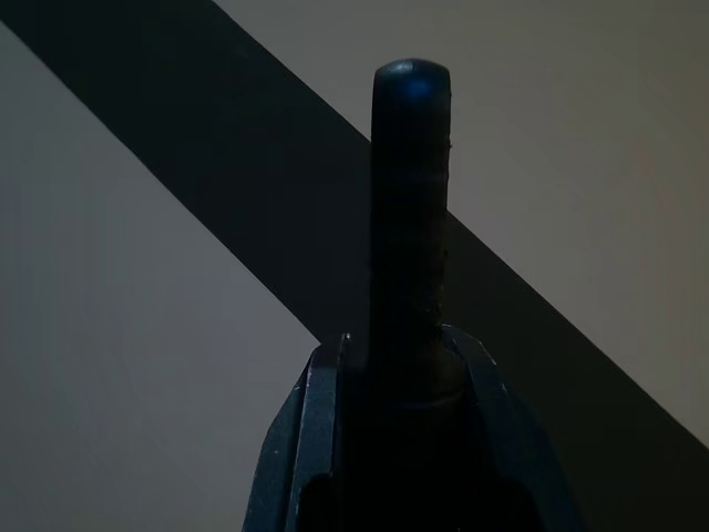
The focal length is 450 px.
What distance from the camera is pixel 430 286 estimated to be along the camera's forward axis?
70 millimetres

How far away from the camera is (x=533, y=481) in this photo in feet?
0.204

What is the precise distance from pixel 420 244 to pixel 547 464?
37 millimetres

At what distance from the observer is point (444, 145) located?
6.9 centimetres

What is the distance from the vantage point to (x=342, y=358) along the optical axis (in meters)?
0.081

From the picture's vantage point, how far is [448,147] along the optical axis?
0.069 metres

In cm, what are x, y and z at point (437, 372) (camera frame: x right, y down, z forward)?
(1.3, 1.8, 7.3)

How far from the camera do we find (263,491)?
0.062m

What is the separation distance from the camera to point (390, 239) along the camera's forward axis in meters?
0.068

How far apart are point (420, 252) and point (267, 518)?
43 mm

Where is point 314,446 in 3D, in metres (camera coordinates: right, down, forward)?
(-0.006, 0.027, 0.066)

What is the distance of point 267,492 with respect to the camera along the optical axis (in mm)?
62

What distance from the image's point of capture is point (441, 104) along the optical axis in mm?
67

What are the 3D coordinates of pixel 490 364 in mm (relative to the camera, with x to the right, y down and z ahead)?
(25, 19, 81)
